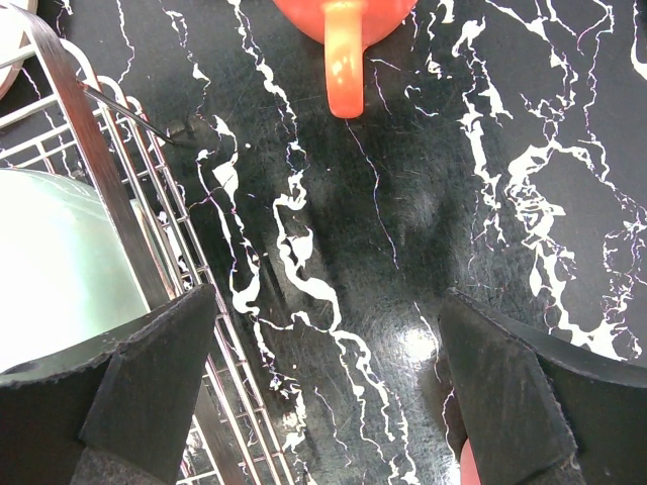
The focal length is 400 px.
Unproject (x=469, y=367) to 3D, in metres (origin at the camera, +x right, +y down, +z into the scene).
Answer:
(0.042, 0.036, 0.117)

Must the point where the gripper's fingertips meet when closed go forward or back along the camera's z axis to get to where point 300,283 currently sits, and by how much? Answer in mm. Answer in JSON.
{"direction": "forward", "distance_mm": 95}

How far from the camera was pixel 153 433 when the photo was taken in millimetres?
101

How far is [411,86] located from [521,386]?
181 millimetres

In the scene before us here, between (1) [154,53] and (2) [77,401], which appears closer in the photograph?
(2) [77,401]

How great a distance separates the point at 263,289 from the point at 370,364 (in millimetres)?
82

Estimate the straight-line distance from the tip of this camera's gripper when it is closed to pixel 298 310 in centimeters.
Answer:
10.1

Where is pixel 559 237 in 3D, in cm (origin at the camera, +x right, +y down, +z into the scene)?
(13.2, -0.5, 22.4)

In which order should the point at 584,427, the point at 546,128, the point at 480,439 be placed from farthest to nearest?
the point at 546,128
the point at 480,439
the point at 584,427

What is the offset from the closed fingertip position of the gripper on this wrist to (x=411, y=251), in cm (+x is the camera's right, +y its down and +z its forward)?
(5.2, -1.7, 8.5)

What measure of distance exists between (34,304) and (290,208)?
5.40 inches

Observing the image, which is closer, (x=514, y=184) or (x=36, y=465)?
(x=36, y=465)

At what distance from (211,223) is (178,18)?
121mm

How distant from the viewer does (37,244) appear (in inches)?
5.41

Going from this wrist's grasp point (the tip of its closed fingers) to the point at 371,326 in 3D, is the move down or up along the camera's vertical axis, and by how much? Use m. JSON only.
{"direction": "down", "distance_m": 0.030}

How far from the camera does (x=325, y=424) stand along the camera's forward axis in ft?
0.843

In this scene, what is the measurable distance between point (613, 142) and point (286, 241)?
19.0 centimetres

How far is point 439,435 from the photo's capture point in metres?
0.250

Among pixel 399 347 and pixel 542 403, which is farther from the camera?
pixel 399 347

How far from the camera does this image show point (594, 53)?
0.208 metres

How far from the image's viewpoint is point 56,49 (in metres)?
0.130

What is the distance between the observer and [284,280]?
245 millimetres

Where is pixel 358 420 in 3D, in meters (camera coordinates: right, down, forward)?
(0.020, 0.112, 0.254)

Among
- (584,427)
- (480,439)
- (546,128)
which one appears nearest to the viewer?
(584,427)

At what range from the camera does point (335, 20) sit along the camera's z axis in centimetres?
13.5

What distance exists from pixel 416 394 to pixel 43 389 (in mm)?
221

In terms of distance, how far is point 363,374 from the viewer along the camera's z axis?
249 millimetres
